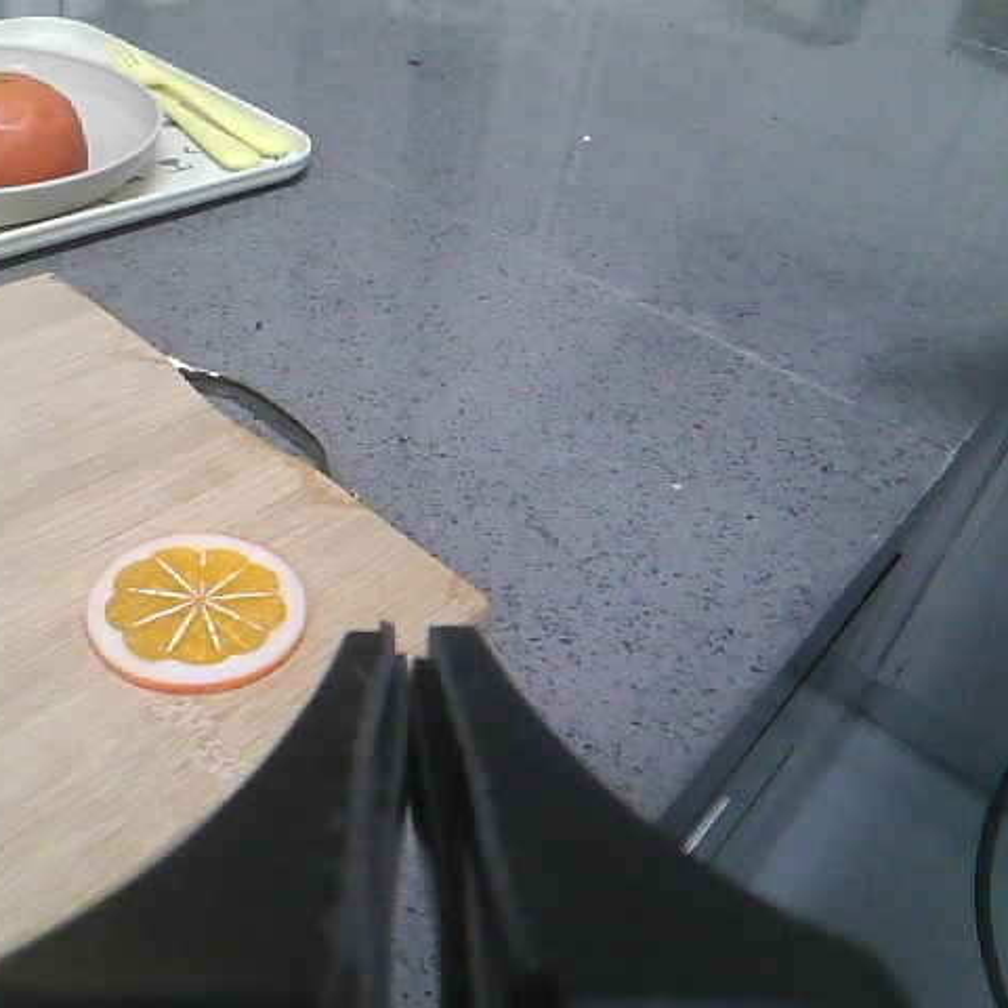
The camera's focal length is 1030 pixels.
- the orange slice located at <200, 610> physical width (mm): 58
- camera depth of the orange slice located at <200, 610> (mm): 280
